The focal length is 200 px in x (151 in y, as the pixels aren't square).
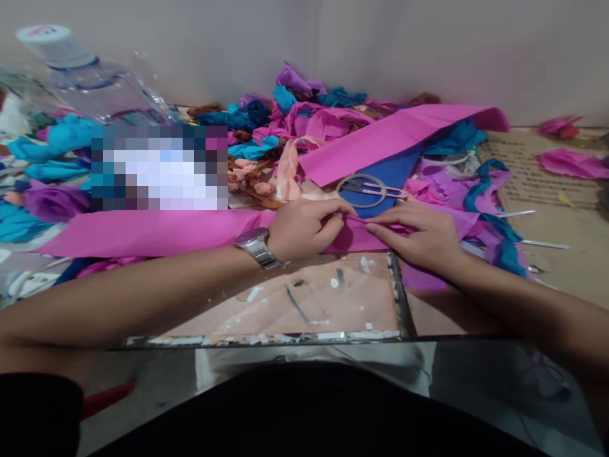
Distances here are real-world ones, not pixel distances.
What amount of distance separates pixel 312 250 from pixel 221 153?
225 millimetres

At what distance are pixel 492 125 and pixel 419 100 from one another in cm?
17.7

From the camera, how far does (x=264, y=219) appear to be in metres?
0.32

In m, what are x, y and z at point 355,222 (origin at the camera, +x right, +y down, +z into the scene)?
(0.072, -0.012, 0.276)

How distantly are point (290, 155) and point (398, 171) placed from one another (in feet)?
0.65

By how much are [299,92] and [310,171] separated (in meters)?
0.21

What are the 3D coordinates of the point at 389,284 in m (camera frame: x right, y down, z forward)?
(0.124, 0.108, 0.279)

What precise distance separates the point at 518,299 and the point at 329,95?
1.659 feet

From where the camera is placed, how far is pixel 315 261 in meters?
0.30

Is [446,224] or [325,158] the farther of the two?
[325,158]

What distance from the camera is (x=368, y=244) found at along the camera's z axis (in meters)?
0.28

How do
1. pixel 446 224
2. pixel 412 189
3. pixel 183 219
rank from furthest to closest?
pixel 412 189
pixel 183 219
pixel 446 224

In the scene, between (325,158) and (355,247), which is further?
(325,158)

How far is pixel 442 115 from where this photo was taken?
0.34m

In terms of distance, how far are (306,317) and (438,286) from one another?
0.20 metres

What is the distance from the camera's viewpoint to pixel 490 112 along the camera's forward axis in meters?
0.35

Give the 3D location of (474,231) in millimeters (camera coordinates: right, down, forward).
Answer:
(262, 7, 289)

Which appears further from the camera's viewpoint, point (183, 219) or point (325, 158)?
point (325, 158)

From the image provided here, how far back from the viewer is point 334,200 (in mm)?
244

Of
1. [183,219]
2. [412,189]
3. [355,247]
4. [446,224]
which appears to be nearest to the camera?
[446,224]

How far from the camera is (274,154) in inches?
15.02

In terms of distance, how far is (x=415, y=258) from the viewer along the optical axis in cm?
24.3

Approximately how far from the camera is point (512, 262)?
9.97 inches
